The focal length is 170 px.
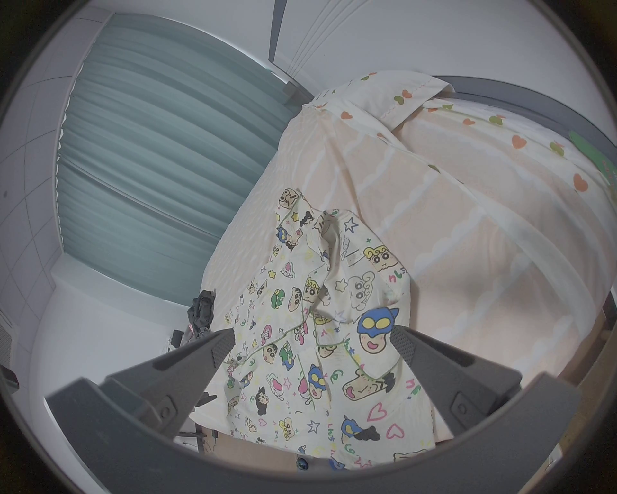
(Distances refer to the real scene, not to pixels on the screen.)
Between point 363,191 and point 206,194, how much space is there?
67.05 inches

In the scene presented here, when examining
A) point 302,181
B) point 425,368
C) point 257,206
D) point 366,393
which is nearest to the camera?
point 425,368

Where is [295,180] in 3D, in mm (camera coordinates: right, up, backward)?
(-32, 171, -413)

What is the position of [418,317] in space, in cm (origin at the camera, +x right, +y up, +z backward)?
(12.2, -7.8, -15.5)

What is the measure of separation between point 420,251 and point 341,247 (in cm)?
12.1

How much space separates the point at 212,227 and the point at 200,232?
15.9cm

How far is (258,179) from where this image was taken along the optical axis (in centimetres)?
153.5

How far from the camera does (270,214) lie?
0.605 metres

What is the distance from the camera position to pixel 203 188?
1430 millimetres

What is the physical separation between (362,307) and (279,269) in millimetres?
251

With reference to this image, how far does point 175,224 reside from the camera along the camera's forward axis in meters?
1.533

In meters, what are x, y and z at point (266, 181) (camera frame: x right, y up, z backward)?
(-0.258, 0.403, -0.973)

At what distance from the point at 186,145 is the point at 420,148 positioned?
1.724m

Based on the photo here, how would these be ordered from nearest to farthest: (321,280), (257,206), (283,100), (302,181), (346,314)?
1. (346,314)
2. (321,280)
3. (302,181)
4. (257,206)
5. (283,100)

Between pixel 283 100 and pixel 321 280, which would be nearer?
pixel 321 280

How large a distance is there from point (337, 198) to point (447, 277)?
0.215 meters

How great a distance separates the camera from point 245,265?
64.0 cm

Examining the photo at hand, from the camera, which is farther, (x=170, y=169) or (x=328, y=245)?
(x=170, y=169)

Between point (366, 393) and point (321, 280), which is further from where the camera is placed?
point (321, 280)

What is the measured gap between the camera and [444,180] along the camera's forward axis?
166 mm

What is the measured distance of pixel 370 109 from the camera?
0.272 meters

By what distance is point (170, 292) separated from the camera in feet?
6.786

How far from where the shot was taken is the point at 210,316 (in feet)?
2.531
